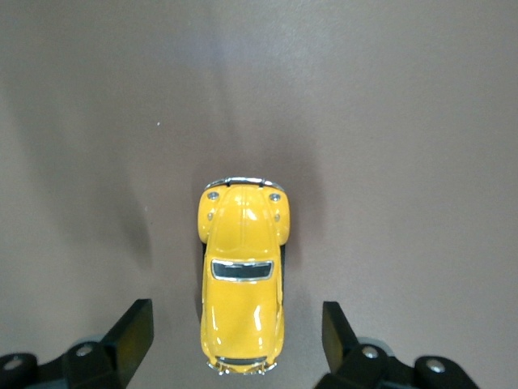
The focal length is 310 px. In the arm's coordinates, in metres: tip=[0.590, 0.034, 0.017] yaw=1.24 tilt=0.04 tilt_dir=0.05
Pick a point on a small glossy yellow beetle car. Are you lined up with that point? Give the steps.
Small glossy yellow beetle car: pixel (242, 279)
Where the gripper would land: (240, 309)
Error right in the picture ≈ 0.002 m
Error up in the picture ≈ 0.023 m
Picture right, in the arm's axes = (cos(yaw), sin(yaw)) = (cos(1.24), sin(1.24)) = (0.325, 0.946)
Picture up, in the arm's axes = (-sin(yaw), cos(yaw)) = (-0.946, 0.325)
Move = error right * picture right + error up * picture up = 0.002 * (0.325, 0.946) + 0.023 * (-0.946, 0.325) = (-0.021, 0.009) m
Goal = tip + move = (0.590, 0.034) + (-0.021, 0.009) = (0.569, 0.043) m
Length of the move = sqrt((-0.021)^2 + 0.009^2) = 0.023 m
Lined up (within 0.02 m)? 0.023 >= 0.02, so no
